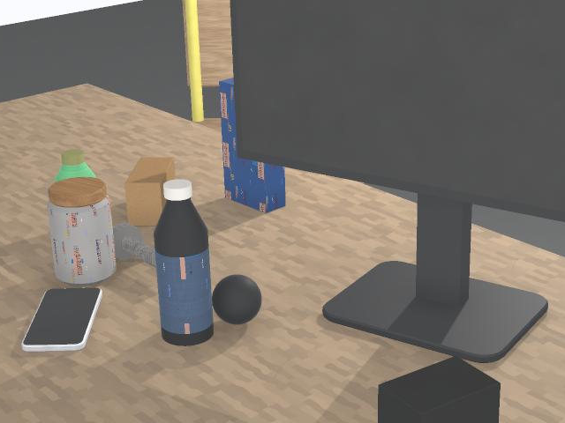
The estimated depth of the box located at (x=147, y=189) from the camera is 1.51 m.
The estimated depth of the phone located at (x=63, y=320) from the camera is 1.26 m.
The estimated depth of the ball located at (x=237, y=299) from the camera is 1.22 m.
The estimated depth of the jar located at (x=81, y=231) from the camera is 1.32 m.
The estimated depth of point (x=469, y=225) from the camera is 1.23 m.
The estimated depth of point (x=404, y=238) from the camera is 1.46 m.
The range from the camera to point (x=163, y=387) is 1.13 m.
